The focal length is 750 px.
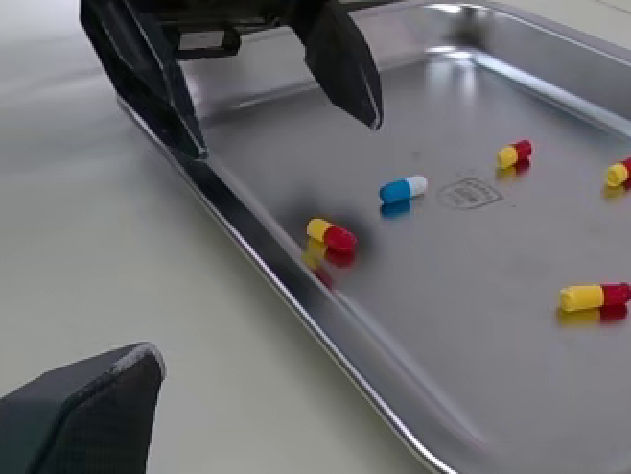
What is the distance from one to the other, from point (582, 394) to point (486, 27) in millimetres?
259

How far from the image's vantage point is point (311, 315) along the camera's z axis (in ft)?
0.65

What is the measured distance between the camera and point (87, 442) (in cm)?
7.5

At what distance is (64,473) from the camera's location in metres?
0.07

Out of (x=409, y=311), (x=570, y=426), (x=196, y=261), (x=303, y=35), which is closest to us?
(x=570, y=426)

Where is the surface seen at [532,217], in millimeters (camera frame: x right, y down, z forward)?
(80, -7, 274)

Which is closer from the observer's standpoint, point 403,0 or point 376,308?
point 376,308

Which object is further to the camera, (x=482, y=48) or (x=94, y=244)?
(x=482, y=48)

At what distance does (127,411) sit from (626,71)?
0.30 meters

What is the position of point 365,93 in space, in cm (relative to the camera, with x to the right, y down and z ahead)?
(1.9, -5.4, 29.0)

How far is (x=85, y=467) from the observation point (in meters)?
0.07

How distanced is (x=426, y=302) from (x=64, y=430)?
6.94 inches

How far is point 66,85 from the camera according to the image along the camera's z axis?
42.7 cm

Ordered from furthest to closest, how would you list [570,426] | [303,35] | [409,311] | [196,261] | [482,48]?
[482,48] > [303,35] > [196,261] > [409,311] > [570,426]

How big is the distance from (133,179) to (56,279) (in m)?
0.07

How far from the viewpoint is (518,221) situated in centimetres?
27.2

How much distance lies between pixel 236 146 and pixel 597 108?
164mm

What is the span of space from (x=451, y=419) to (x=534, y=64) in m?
0.24

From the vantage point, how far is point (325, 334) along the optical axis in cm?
19.0

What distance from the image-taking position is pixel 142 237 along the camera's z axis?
0.29 m

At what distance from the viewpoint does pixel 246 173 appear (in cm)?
31.7

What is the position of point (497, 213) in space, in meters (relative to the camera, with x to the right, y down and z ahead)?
(0.068, -0.008, 0.277)

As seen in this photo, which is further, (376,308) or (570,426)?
(376,308)
